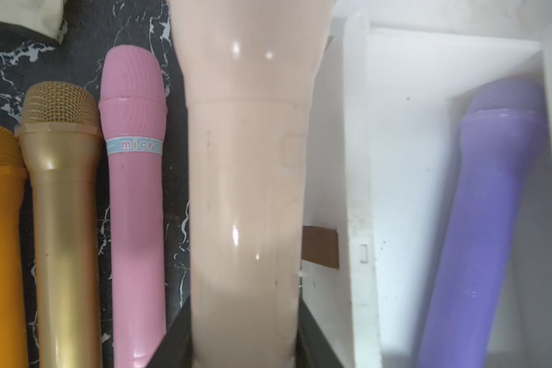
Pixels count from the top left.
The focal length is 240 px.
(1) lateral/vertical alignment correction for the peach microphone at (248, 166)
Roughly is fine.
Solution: right 1 millimetre, up 60 millimetres
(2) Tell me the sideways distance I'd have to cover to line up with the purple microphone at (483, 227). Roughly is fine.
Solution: right 161 millimetres
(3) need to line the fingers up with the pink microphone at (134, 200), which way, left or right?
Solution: left
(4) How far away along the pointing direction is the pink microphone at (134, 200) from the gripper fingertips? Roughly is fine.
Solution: 72 millimetres
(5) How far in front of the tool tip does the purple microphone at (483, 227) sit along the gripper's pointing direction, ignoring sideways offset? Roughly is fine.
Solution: 67 millimetres
